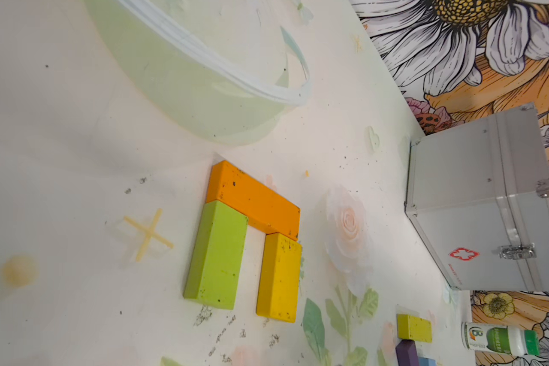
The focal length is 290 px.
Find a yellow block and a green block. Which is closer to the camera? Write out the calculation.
Yellow block: at (279, 277), depth ≈ 21.7 cm
Green block: at (218, 255), depth ≈ 18.2 cm
Depths: 18.2 < 21.7
Closer to the camera: green block
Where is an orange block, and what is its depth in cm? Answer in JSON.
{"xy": [253, 201], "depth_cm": 21.0}
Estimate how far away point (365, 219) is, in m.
0.361
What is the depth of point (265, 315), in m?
0.208
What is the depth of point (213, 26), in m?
0.229
